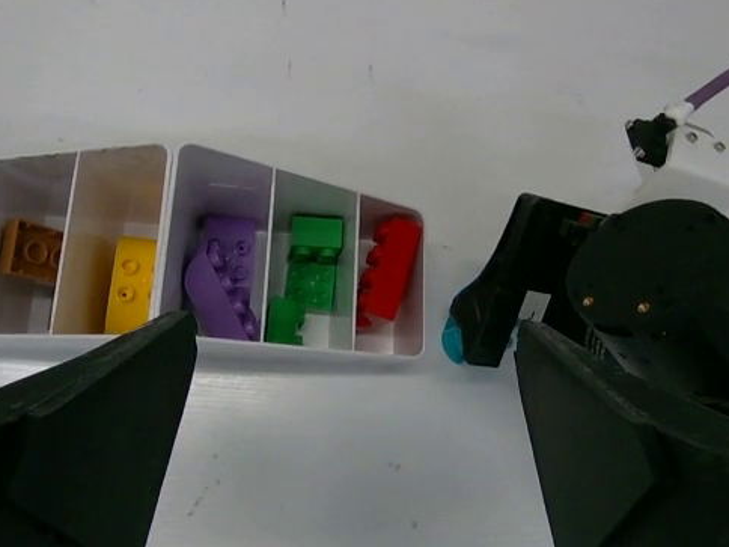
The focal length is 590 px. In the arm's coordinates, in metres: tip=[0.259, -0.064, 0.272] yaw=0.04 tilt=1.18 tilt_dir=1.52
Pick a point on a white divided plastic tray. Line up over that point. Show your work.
White divided plastic tray: pixel (146, 190)
Spot straight below the gripper: (281, 395)
Gap right in the picture ≈ -0.089 m
Gap up in the picture ≈ 0.112 m
Picture right, in the arm's axes = (cos(yaw), sin(yaw)) = (cos(0.04), sin(0.04)) = (0.999, 0.040)
Picture up, in the arm's axes = (-sin(yaw), cos(yaw)) = (-0.040, 0.999)
Move = gap right × picture right + gap up × picture up = -0.089 × (0.999, 0.040) + 0.112 × (-0.040, 0.999) = (-0.093, 0.108) m
Target = tip + move = (0.259, -0.064) + (-0.093, 0.108) = (0.166, 0.044) m
Distance to move = √((-0.093)² + 0.108²) = 0.143 m
Lined up to begin with (within 0.02 m)? 0.143 ≥ 0.02, so no
